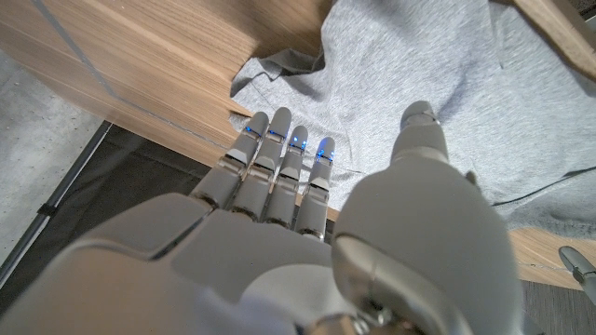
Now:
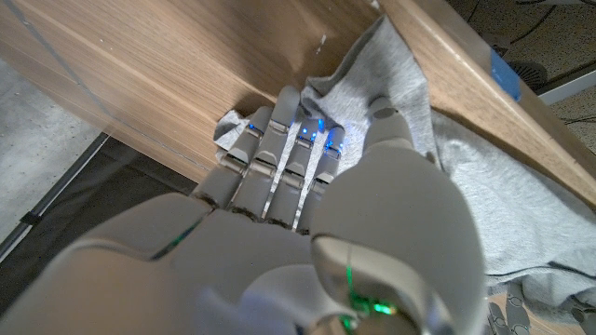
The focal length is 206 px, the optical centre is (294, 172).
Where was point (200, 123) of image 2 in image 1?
[214, 85]
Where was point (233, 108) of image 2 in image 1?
[250, 57]
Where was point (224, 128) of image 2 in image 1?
[240, 85]
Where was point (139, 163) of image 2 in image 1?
[145, 148]
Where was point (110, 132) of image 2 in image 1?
[113, 119]
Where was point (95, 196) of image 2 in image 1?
[106, 185]
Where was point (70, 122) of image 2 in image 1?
[71, 113]
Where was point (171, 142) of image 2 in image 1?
[180, 117]
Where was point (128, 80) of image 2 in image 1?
[139, 45]
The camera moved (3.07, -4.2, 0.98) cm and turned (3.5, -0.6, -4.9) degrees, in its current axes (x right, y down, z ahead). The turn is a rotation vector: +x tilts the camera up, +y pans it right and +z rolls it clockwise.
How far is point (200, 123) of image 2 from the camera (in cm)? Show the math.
Match in image 1: (214, 85)
Lens distortion: small, but non-square pixels can throw off triangulation
Estimated depth: about 29.3 cm
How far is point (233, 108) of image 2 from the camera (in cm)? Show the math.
Match in image 1: (250, 57)
Lens distortion: small, but non-square pixels can throw off triangulation
Estimated depth: about 22.6 cm
